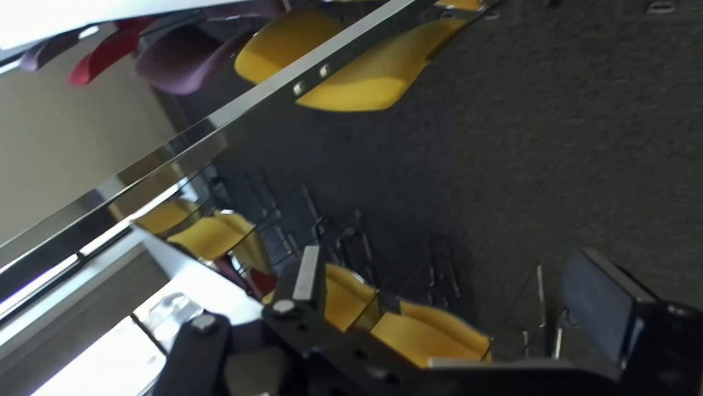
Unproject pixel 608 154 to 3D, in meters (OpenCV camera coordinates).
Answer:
(0.830, -0.140, 1.414)

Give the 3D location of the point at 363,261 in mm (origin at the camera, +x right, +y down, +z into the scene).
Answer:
(79, 409, 2796)

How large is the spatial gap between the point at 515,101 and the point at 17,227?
300.1cm

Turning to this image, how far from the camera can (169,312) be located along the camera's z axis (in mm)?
3871

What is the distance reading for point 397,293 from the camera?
9.078 feet

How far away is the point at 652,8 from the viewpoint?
1.114 meters

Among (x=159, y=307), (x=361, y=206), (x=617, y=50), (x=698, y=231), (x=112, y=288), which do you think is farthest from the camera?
(x=159, y=307)

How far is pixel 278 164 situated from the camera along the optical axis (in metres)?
2.752

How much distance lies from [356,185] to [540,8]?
129.2 cm

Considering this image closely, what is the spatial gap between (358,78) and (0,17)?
2083 millimetres

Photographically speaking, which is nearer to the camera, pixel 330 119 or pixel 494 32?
pixel 494 32

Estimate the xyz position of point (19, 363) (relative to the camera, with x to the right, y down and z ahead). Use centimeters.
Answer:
(-217.3, 108.5, 288.2)

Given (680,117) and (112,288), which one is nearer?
(680,117)

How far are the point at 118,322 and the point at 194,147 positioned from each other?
11.288 ft

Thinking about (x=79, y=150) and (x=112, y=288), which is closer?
(x=79, y=150)

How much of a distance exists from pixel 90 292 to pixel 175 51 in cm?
249.0

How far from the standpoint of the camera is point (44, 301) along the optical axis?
10.160 feet

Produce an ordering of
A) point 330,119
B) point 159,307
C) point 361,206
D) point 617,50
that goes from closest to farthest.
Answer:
point 617,50
point 330,119
point 361,206
point 159,307

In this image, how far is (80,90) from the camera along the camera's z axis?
2.931 m

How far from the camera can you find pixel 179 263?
2.806m

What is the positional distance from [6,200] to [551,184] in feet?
10.064

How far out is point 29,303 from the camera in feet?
10.218

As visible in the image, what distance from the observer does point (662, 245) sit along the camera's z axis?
4.870 ft
